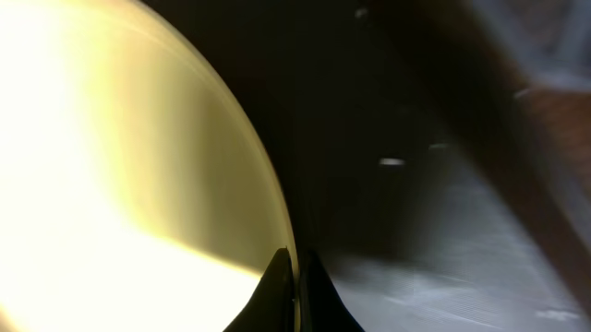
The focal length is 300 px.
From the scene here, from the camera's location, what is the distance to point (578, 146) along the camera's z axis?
77 millimetres

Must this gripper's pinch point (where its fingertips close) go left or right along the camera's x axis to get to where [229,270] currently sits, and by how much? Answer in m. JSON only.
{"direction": "left", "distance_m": 0.024}

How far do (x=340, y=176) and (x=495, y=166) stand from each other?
1.71 inches

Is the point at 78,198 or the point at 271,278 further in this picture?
the point at 78,198

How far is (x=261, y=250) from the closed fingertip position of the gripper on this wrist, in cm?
1.9

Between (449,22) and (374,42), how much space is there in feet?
0.06

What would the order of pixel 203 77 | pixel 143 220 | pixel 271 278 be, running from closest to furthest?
pixel 271 278, pixel 203 77, pixel 143 220

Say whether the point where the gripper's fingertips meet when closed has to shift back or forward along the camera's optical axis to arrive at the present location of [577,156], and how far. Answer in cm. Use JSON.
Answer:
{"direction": "back", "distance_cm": 1.8}

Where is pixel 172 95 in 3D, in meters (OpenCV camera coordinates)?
(-0.043, -0.025, 0.107)

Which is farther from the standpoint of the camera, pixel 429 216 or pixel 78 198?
pixel 78 198

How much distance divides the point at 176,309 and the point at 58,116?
0.311ft

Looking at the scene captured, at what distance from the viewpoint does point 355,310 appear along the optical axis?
104 mm

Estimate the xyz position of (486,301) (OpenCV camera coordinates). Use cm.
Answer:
(6.0, 4.2, 9.1)

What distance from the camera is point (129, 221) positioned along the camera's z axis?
0.12m

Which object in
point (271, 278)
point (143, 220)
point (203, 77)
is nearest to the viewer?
point (271, 278)

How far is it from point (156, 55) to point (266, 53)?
41 mm

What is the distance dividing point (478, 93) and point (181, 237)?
0.11 m

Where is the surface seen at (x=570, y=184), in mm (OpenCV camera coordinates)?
(73, 5, 79)

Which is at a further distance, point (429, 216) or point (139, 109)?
point (139, 109)

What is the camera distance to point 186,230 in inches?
4.63

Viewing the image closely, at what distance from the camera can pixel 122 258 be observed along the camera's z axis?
0.427 ft

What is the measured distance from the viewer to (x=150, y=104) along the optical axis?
11.0 centimetres

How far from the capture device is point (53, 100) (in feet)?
0.40

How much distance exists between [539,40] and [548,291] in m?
0.07

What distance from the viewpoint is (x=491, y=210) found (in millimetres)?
86

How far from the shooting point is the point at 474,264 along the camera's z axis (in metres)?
0.09

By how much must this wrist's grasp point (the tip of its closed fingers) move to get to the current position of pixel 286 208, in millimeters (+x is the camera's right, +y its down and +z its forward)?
(-2, -20, 8)
